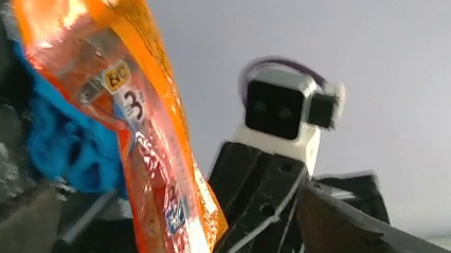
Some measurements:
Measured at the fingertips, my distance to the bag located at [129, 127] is 3.0 centimetres.
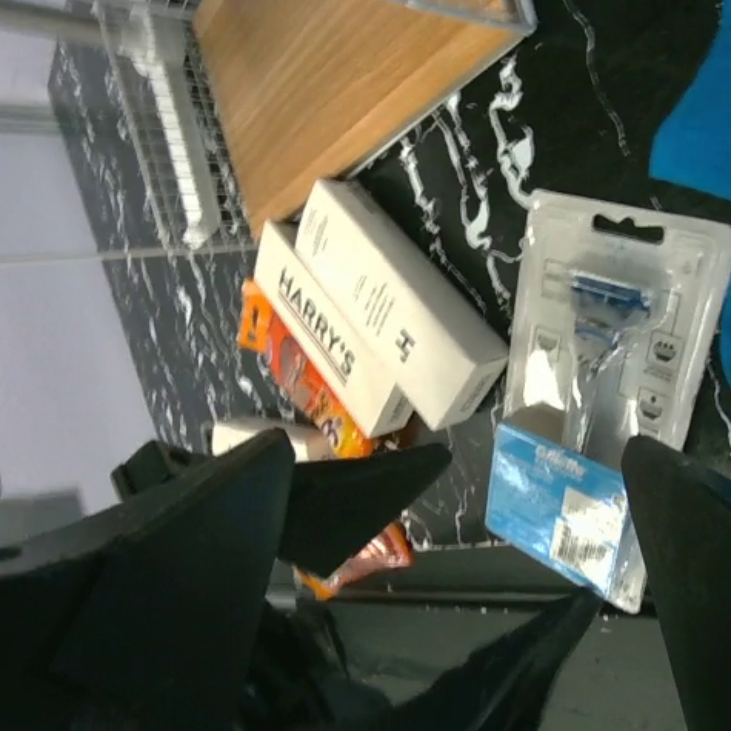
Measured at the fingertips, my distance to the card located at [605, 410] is 16.9 centimetres.
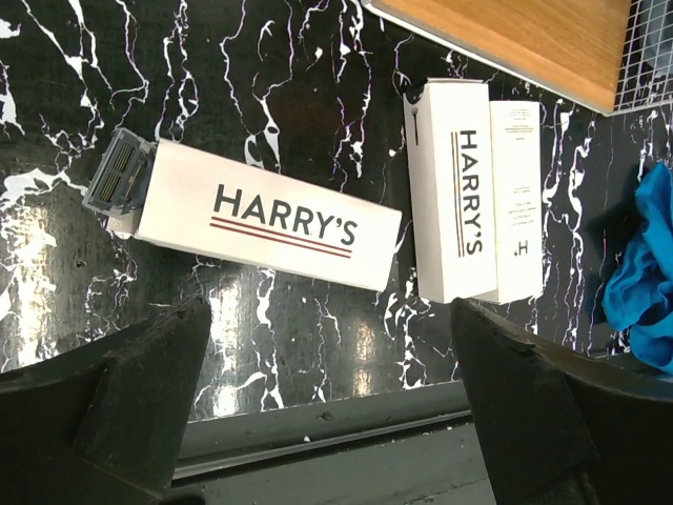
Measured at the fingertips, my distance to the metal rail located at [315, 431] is 21.4 centimetres.
